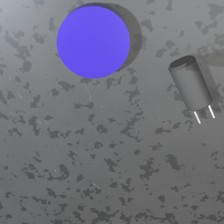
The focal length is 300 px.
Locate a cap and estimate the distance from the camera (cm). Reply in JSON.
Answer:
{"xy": [93, 41], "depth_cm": 23.8}

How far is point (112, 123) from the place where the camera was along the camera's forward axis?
29.3cm

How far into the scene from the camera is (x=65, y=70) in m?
0.267

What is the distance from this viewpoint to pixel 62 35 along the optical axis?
0.235 metres

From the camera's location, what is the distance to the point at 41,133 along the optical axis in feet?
0.984

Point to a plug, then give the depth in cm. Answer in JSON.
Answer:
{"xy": [191, 84], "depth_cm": 25.2}

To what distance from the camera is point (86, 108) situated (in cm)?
28.6
